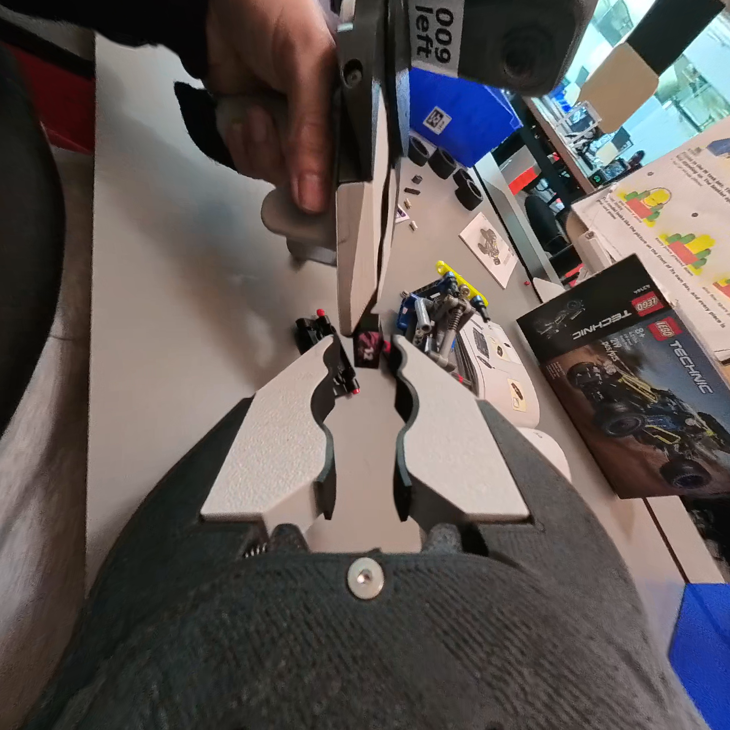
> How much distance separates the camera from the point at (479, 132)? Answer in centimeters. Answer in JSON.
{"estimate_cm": 53.2}
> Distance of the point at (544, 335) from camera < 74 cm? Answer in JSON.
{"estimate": true}
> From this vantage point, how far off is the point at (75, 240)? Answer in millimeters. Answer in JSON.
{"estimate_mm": 161}
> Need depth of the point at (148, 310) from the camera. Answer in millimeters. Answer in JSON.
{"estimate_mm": 157}
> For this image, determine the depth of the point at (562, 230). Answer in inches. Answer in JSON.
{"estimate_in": 86.8}
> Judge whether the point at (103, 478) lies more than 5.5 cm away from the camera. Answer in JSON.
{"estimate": true}
